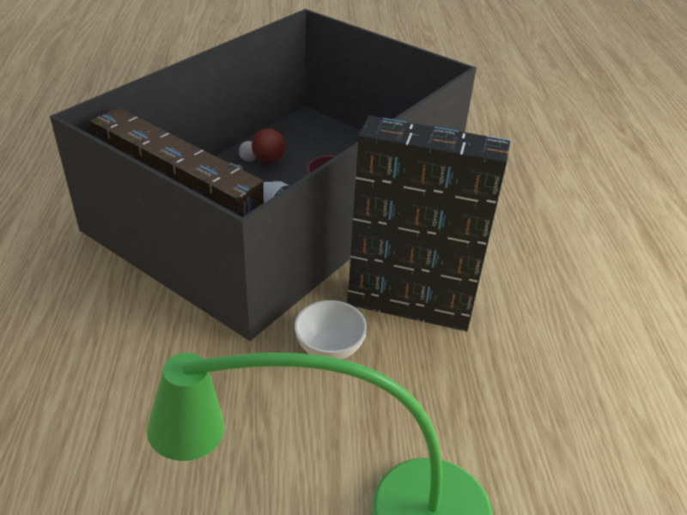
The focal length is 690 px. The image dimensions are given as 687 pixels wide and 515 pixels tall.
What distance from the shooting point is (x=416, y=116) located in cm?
113.1

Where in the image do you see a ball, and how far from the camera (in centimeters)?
(246, 152), 134.2 centimeters

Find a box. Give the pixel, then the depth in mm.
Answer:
(422, 219), 936 mm

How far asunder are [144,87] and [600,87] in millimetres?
1108

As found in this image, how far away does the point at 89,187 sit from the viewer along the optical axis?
1.082 meters

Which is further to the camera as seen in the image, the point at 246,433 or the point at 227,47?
the point at 227,47

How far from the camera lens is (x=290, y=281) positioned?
103.2 cm

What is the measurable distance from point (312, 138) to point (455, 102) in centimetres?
34.2

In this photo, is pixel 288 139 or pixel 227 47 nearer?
pixel 227 47

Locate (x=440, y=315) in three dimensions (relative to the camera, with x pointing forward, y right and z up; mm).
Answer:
(1038, 145, -87)

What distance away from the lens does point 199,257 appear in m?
0.979

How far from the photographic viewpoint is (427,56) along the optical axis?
1286 millimetres

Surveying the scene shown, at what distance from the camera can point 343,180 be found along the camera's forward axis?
3.375 feet

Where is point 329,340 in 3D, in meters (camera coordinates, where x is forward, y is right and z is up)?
(1.014, -0.021, -0.121)

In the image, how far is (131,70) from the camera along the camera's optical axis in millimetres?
1653

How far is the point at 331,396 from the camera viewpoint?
94.2 cm

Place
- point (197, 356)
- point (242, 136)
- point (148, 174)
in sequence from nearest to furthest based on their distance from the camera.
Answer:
1. point (197, 356)
2. point (148, 174)
3. point (242, 136)

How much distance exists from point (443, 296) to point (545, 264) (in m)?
0.257

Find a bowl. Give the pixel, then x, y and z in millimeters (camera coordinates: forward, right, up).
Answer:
(331,329), at (1028, -18, -106)

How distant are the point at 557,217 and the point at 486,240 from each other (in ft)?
1.331
